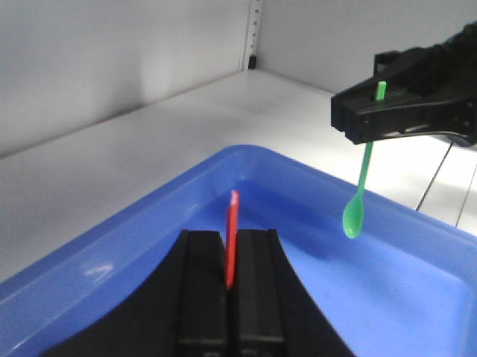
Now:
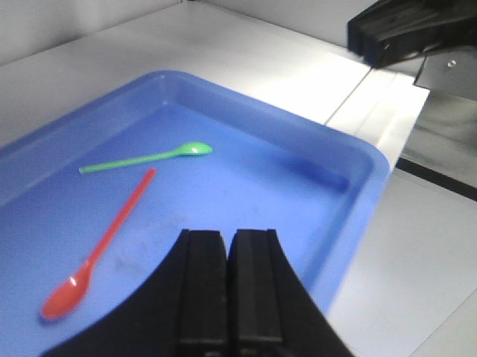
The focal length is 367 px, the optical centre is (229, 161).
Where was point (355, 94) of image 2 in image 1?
[442, 175]
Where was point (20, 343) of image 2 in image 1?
out of view
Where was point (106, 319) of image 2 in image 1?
on the gripper
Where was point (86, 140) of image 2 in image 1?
[165, 223]
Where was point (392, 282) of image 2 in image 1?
out of view
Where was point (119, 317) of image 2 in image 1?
on the gripper
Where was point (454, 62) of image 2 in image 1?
out of view
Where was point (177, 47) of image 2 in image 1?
[242, 116]
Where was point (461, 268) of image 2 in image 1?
out of view
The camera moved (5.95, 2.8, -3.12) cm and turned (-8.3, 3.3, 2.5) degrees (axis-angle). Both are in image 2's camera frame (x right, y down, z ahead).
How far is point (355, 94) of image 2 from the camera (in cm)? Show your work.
Same point in image 1: (442, 175)
Lens distortion: small
Corrected for the turn = (442, 175) rotated by (8.3, -3.3, -2.5) degrees = (415, 113)
Shift in x = 415 − 355 = 60 px
Pixels from centre = 415 − 229 = 186 px
Depth = (focal length × move right − pixels from centre × move ahead) / shift = (367 × 5.95 − 186 × (-3.12)) / 60 = (2183.65 − (-580.32)) / 60 = 2763.97 / 60 = 46.1 cm
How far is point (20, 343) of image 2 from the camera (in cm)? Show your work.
Same point in image 1: out of view, so can't triangulate
Depth by eye ≈ 20.5 cm
